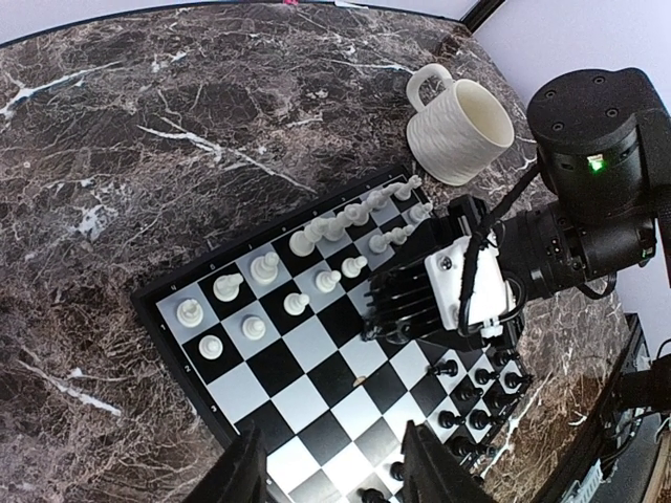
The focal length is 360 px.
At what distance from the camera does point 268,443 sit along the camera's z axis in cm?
22.2

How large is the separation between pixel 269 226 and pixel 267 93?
0.508 ft

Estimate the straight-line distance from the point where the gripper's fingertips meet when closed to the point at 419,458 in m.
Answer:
0.025

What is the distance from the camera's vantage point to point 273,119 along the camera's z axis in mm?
328

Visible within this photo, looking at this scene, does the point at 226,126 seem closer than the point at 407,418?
No

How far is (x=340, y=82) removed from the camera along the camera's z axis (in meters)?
0.383

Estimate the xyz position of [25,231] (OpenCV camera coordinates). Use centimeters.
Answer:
(-22.9, -1.7, 20.7)

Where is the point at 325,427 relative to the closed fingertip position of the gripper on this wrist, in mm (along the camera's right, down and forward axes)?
(-3, 72, 148)

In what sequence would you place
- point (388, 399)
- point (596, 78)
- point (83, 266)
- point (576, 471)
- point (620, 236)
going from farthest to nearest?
point (576, 471) > point (388, 399) > point (83, 266) > point (620, 236) > point (596, 78)

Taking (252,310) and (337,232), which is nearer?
(252,310)

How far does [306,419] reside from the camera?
237mm

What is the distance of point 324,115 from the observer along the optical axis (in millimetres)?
355

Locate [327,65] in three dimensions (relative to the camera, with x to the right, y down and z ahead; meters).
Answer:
(0.002, -0.220, 0.385)

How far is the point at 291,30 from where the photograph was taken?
0.384 m

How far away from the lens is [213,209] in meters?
0.277

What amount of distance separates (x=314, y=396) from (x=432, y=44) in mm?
549

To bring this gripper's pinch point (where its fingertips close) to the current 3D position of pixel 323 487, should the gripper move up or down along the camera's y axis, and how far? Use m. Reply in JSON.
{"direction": "down", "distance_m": 0.117}

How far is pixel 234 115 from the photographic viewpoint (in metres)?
0.312

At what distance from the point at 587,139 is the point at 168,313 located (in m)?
0.256

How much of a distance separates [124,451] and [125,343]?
7.7 cm

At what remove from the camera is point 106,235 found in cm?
23.5

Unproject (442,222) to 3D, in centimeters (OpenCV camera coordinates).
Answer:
(7.8, -2.0, 23.1)

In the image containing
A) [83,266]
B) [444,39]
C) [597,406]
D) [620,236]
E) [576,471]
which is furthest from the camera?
[444,39]

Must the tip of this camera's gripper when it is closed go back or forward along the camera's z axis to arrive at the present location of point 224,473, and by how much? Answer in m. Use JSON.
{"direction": "back", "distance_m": 0.024}

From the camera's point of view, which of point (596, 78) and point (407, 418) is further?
point (407, 418)

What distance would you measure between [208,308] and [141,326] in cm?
5.2

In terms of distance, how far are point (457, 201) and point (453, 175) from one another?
0.586 feet
